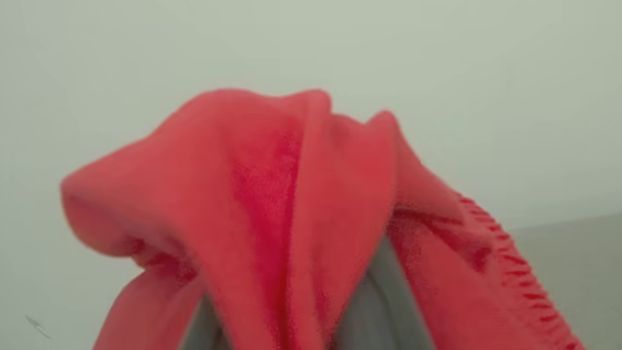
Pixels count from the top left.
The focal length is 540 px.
In this photo, does the surface at (25, 338) lie less than 40 cm from the point the shot was taken from? Answer: No
Find out if the surface at (476, 25) is farther than 40 cm from the camera Answer: Yes
Guess how far the surface at (185, 36) is from the lens. Report lengths in cm. Roughly is fine. Answer: 76 cm
